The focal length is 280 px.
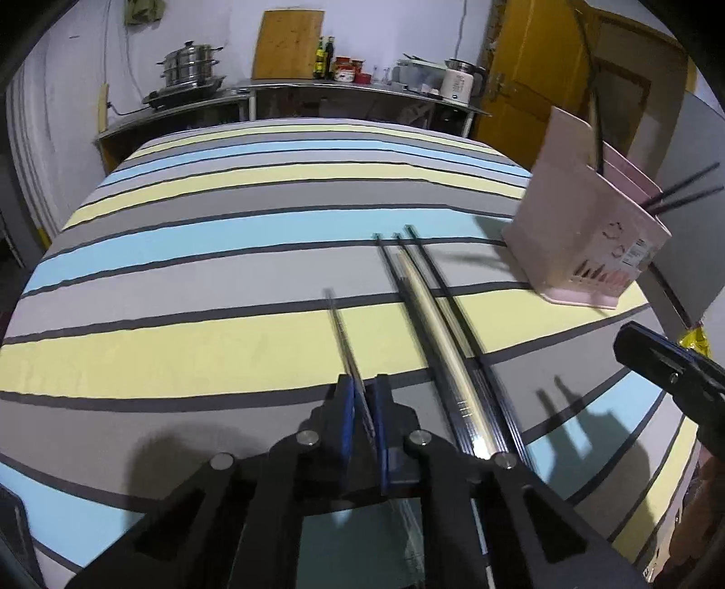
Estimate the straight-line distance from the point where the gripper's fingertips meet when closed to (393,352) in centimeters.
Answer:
2.6

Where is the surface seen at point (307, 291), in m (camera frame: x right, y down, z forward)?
(-0.030, -0.012, 0.161)

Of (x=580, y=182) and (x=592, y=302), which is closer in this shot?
(x=580, y=182)

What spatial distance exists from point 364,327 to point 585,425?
0.16 meters

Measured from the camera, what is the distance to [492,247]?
21.9cm

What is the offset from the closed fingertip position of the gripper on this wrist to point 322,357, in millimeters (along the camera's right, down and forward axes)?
(-17, -12, 5)

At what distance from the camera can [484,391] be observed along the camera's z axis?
134 mm

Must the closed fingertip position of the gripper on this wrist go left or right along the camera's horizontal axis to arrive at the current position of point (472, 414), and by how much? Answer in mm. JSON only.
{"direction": "right", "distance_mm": 57}

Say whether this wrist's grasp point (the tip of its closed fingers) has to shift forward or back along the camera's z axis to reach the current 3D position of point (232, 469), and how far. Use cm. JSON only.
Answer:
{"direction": "back", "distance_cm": 6.9}

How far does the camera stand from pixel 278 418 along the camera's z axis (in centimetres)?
11.3

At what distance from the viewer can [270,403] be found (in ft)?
0.38

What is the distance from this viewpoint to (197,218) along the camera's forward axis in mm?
196

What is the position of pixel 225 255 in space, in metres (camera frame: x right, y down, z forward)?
(-0.090, -0.037, 0.172)

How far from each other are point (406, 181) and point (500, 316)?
0.18 metres

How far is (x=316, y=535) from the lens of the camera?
83 mm

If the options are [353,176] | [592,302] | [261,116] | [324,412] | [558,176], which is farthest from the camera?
[261,116]

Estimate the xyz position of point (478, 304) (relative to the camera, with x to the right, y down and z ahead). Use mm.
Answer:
(79, -5, 172)

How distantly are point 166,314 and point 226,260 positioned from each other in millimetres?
54

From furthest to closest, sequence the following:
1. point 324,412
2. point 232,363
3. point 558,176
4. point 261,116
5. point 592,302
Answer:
point 261,116
point 592,302
point 558,176
point 232,363
point 324,412

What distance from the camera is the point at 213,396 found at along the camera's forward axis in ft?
0.37

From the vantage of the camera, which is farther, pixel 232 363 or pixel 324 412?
pixel 232 363

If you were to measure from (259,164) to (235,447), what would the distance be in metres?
0.28

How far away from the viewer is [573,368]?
148 mm

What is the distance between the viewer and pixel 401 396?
5.03 inches

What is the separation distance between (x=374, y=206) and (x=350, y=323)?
127 millimetres

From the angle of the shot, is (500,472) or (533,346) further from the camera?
(533,346)

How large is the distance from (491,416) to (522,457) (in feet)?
0.10
